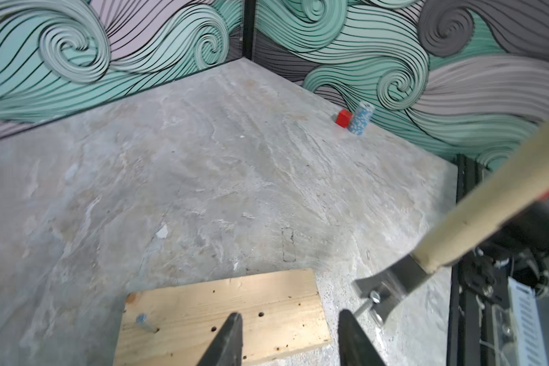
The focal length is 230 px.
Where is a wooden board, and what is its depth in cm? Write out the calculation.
Pixel: (155, 360)
Edge pixels: (117, 345), (324, 315)
Span in the image = sqrt((324 - 117)^2 + (345 - 315)^2) = 209 px
True span: about 20.2 cm
Distance = focal length * true span / span in the image = 230 * 20.2 / 209 = 22.2 cm
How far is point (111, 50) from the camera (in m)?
0.47
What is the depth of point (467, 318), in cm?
33.0
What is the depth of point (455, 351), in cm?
29.8
